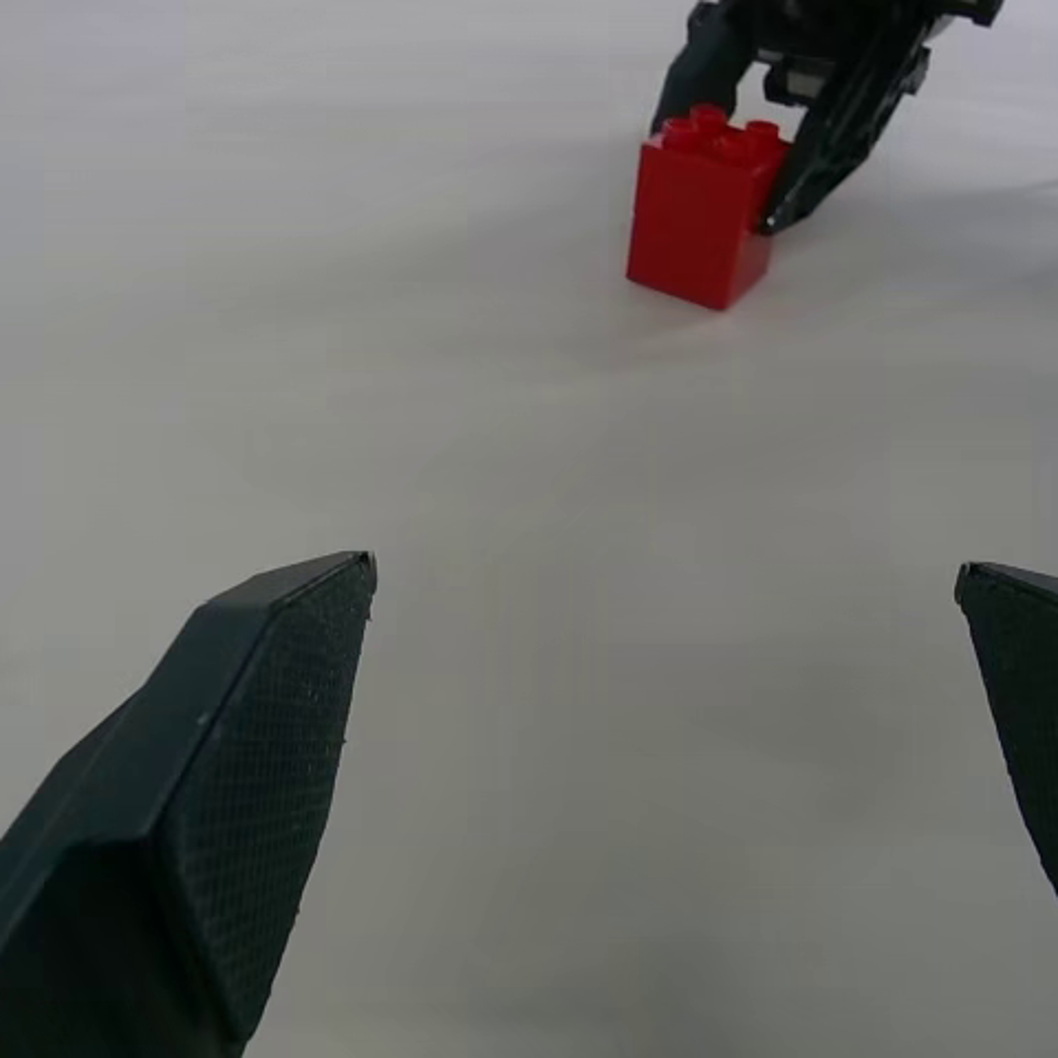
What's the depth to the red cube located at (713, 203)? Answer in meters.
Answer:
Its depth is about 0.241 m.
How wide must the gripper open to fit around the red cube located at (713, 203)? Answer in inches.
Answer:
My estimate is 1.4 in.
